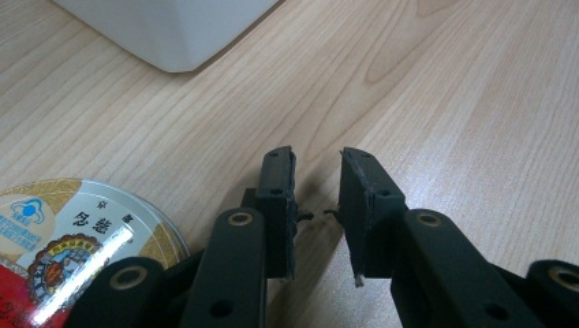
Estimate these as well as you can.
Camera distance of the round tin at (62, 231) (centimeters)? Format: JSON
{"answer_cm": 7.6}

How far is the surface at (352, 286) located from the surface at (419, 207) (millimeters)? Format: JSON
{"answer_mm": 41}

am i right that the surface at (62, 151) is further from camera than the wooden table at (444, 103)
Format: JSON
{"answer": false}

